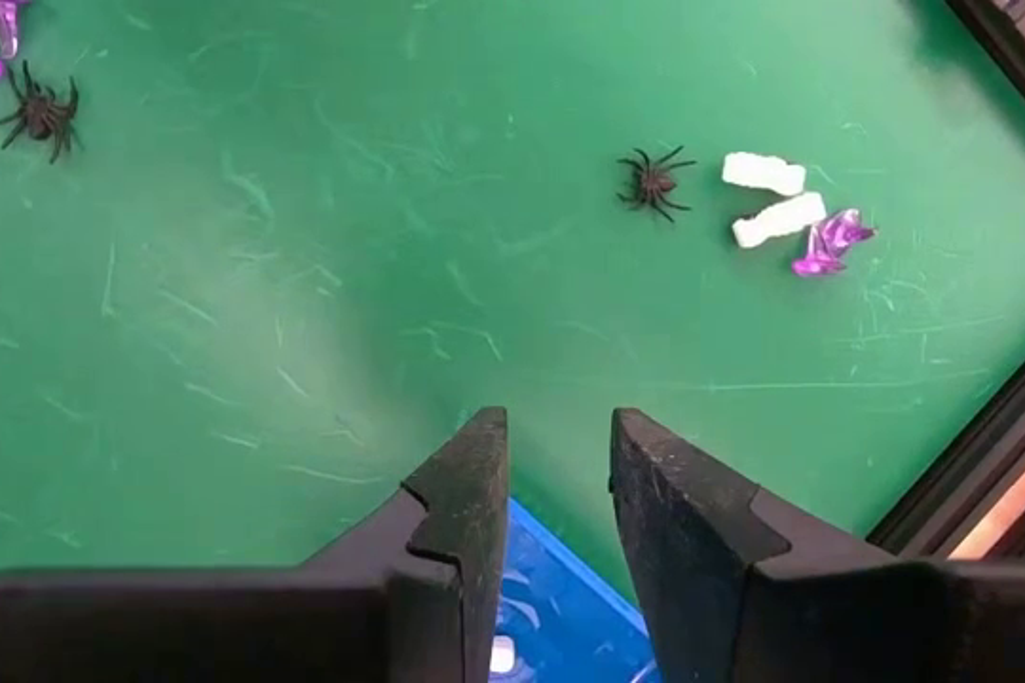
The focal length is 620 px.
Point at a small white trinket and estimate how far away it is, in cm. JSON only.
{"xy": [798, 211], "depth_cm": 25.1}
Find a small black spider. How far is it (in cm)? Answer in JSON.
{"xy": [44, 114], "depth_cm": 22.2}
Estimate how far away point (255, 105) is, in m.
0.232
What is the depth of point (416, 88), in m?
0.239
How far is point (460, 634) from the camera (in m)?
0.060
